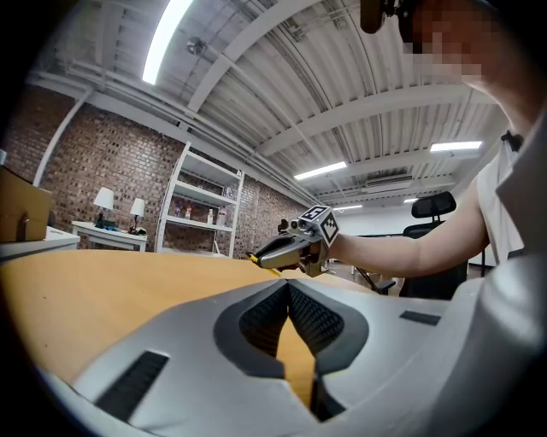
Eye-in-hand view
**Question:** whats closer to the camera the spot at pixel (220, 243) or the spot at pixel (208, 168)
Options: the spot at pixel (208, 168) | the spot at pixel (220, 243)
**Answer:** the spot at pixel (208, 168)

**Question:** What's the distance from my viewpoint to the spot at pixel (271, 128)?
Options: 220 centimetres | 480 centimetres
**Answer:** 220 centimetres

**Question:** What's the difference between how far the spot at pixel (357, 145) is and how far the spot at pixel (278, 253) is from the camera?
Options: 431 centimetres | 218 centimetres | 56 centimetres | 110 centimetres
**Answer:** 218 centimetres

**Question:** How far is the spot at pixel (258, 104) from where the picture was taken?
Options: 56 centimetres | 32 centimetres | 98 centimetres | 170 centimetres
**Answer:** 170 centimetres

